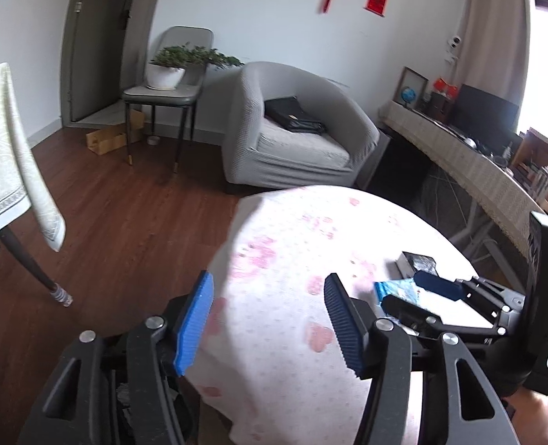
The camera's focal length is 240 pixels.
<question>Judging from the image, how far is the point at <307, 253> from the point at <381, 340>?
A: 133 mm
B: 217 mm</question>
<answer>B</answer>
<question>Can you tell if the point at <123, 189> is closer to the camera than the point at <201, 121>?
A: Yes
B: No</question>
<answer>A</answer>
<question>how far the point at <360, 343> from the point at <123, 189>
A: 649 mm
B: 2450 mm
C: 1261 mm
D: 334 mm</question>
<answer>C</answer>
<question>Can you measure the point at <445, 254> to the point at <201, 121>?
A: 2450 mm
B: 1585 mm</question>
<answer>B</answer>
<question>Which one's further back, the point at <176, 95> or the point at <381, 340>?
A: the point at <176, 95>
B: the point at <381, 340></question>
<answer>A</answer>
